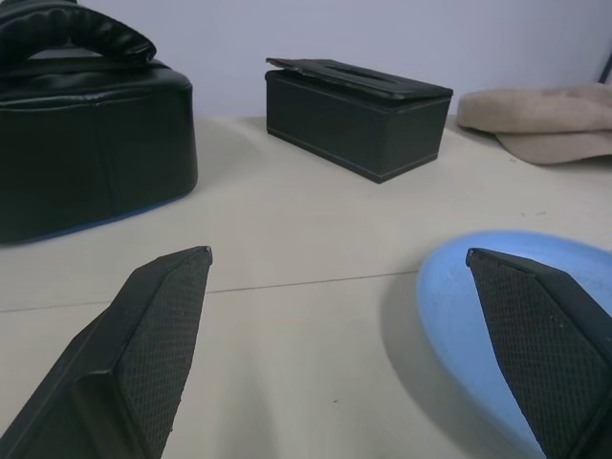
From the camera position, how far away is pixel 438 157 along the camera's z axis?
0.479 m

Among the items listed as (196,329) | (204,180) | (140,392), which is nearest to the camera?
(140,392)

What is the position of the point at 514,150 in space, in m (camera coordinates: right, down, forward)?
(0.277, -0.107, 0.500)

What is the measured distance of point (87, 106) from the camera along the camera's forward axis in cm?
26.6

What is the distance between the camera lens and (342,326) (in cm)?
22.5

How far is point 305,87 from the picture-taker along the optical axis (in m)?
0.438

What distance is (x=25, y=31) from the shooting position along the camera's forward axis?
0.269 m

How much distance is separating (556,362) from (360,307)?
0.175 meters

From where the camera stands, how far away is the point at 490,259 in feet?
0.305

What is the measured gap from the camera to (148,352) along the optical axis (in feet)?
0.210

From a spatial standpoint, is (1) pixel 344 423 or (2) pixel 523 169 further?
(2) pixel 523 169

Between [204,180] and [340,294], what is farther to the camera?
[204,180]

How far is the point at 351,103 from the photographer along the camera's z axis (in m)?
0.397

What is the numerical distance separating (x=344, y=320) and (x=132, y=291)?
17.4 cm

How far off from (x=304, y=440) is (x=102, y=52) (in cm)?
33.8

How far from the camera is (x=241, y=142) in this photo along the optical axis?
1.614ft

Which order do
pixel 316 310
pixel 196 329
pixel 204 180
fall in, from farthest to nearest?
pixel 204 180
pixel 316 310
pixel 196 329

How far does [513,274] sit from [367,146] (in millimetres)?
334

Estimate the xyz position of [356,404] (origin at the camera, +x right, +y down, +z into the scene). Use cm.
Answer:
(2.4, 8.4, 18.1)

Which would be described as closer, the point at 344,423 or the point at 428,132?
the point at 344,423

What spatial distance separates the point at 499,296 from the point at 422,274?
15.2cm

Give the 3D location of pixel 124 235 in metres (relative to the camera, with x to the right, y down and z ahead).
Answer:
(-0.147, 0.004, 0.303)

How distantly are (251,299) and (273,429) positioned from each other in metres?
0.088
